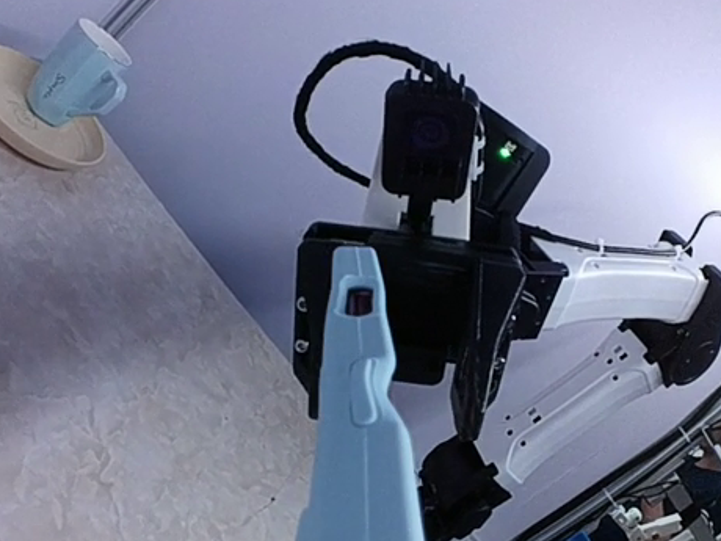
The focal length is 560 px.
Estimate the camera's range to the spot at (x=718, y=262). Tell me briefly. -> Somewhere near 67.5 centimetres.
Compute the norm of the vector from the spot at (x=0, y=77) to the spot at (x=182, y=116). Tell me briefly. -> About 29.1 centimetres, straight-line.
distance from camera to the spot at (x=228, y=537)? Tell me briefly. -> Looks like 37.3 centimetres.
